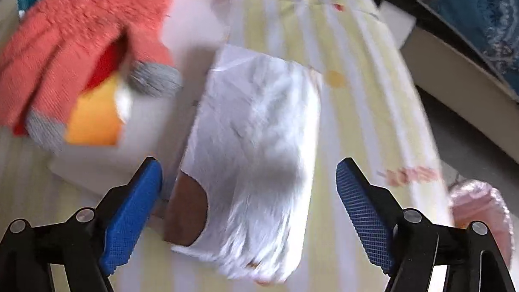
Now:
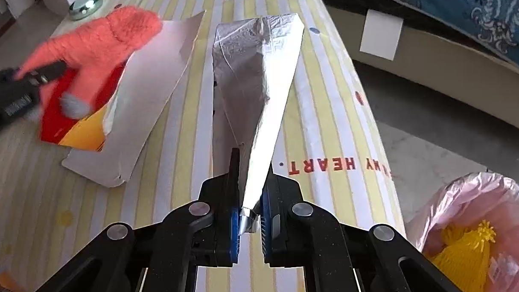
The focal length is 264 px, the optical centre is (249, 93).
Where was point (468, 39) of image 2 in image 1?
[472, 52]
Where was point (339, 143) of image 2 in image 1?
[422, 151]
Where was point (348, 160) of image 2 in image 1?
[430, 170]
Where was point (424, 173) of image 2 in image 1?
hidden
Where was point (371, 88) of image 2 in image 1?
hidden
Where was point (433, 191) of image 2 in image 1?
hidden
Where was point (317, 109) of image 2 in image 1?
[401, 112]
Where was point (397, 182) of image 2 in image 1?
hidden
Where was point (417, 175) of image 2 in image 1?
hidden
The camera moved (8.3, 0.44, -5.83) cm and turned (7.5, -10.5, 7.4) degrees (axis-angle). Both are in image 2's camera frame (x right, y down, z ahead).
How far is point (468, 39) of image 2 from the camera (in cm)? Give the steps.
In image 1: (472, 52)
Lens distortion: too large to triangulate
Estimated depth ~ 37.4 cm
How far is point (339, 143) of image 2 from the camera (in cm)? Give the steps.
In image 1: (422, 151)
Lens distortion: too large to triangulate
Estimated depth ~ 17.6 cm
